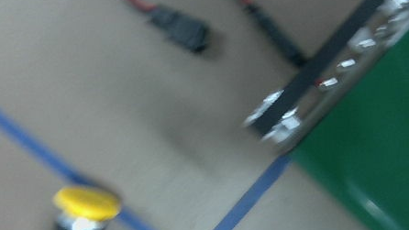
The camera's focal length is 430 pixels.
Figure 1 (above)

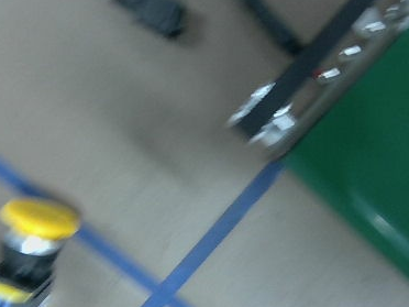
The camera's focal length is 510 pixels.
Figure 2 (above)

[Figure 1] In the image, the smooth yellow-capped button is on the left.
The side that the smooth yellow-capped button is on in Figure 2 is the left.
